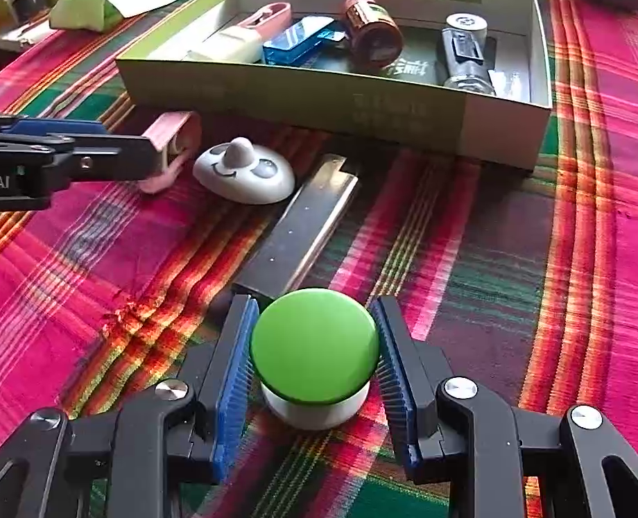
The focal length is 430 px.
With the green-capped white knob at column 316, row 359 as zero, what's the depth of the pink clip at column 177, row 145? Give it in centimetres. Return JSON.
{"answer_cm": 8.8}
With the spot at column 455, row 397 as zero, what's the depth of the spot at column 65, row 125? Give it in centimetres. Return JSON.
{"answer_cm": 10.2}
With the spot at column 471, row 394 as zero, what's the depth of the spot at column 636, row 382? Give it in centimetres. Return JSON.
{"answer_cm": 3.7}
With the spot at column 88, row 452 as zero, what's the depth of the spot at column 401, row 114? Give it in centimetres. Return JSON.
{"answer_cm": 11.4}
